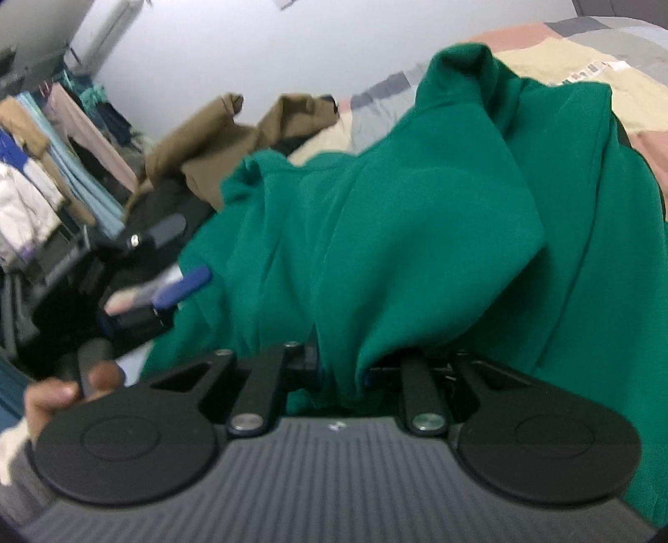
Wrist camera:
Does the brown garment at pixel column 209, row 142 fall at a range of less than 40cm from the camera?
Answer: No
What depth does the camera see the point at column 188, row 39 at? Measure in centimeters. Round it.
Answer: 142cm
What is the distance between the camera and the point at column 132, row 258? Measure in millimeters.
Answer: 181mm
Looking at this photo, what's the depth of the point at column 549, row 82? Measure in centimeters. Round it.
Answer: 34cm
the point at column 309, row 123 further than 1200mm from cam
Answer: No
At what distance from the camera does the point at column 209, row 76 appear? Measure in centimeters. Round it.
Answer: 160cm
